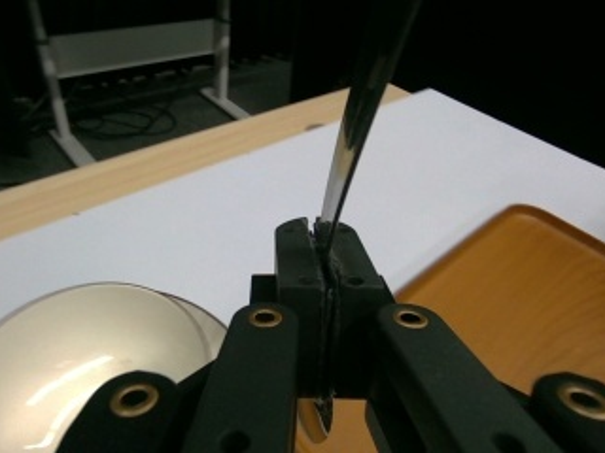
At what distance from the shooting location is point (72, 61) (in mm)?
1406

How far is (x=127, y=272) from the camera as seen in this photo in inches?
12.34

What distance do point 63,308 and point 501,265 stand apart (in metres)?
0.362

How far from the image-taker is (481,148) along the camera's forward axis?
57.3 cm

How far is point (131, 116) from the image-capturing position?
1708 mm

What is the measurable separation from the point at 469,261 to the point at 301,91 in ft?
4.680

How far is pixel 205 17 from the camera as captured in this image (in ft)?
5.576

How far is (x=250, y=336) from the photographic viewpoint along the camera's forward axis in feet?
0.219

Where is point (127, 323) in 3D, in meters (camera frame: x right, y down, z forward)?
(-0.098, 0.054, 0.222)

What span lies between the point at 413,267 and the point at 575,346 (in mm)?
134

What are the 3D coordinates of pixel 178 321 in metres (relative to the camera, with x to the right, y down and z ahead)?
(-0.065, 0.050, 0.212)

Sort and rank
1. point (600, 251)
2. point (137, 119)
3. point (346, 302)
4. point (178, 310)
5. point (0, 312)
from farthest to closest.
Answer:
point (137, 119), point (600, 251), point (0, 312), point (178, 310), point (346, 302)

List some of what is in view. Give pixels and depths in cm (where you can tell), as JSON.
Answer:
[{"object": "cup", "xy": [65, 369], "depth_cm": 21.2}, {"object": "spoon", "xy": [354, 121]}]

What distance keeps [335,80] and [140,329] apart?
1499 millimetres

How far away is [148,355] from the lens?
226 mm

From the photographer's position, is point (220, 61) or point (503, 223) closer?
point (503, 223)

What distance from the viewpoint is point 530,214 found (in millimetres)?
457

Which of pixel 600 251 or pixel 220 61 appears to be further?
pixel 220 61
